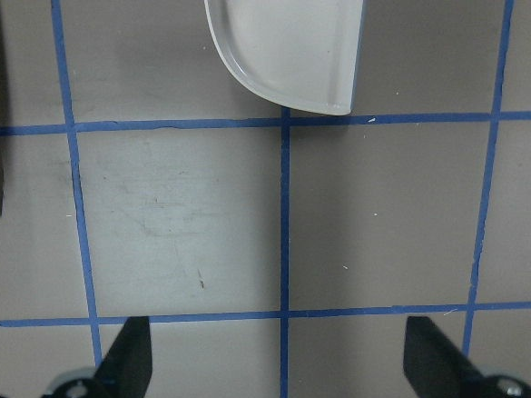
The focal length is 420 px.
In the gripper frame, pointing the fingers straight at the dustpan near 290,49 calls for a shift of 26 mm right and 153 mm up.
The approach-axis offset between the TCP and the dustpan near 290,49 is 332 mm.
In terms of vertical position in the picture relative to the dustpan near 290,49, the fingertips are further down.
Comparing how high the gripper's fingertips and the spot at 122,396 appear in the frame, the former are higher.
